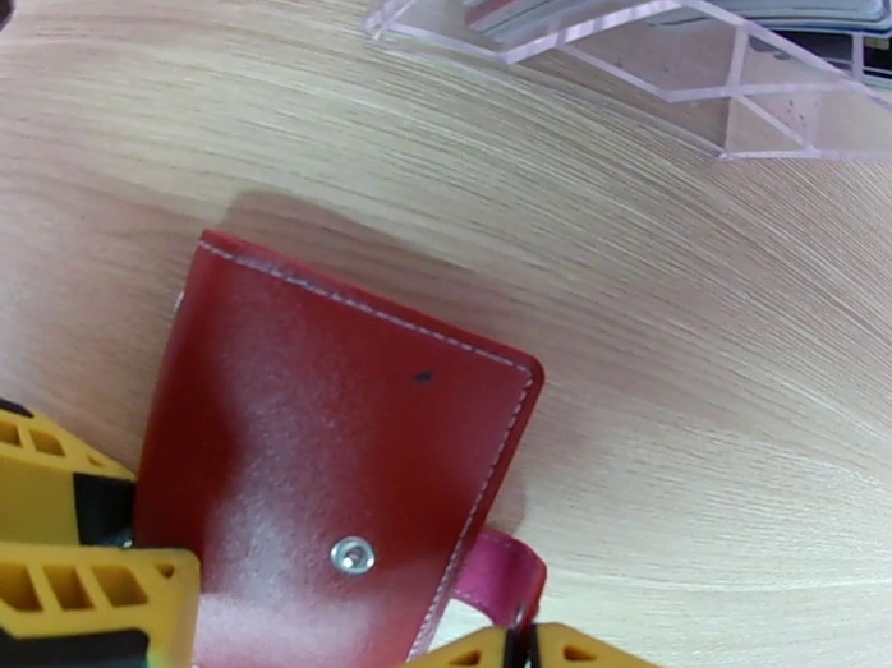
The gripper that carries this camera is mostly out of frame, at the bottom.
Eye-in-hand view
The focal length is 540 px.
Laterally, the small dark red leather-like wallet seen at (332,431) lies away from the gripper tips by 3.8cm left.
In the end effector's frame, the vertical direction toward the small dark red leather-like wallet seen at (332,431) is up.
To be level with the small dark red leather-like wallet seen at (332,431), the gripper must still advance 2.6cm.
